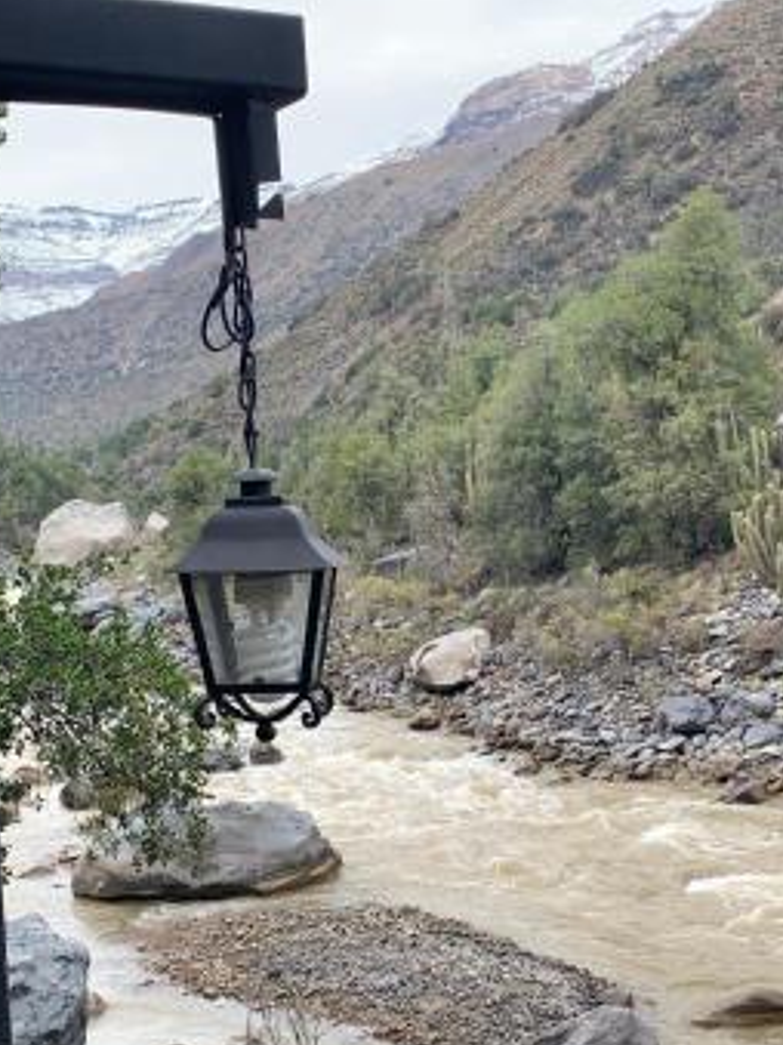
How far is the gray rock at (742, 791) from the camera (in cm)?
1124.2
